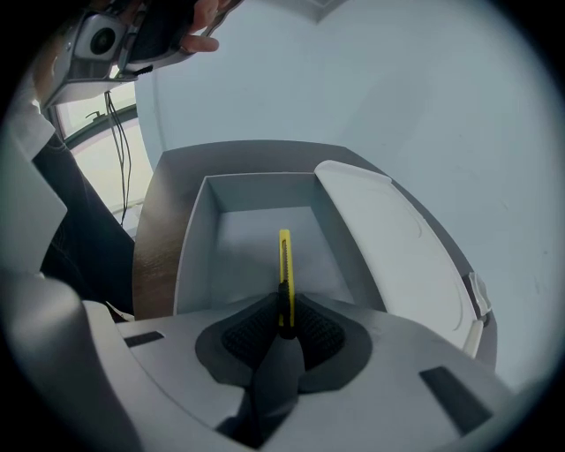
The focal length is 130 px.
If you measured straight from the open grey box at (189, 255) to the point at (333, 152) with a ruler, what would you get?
approximately 615 millimeters
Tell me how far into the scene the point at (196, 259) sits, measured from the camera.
approximately 97 millimeters
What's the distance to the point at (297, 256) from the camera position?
approximately 153 millimeters
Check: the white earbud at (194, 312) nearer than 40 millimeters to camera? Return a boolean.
white earbud not visible
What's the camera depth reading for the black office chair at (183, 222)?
black office chair not found
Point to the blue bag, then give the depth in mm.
not in the image
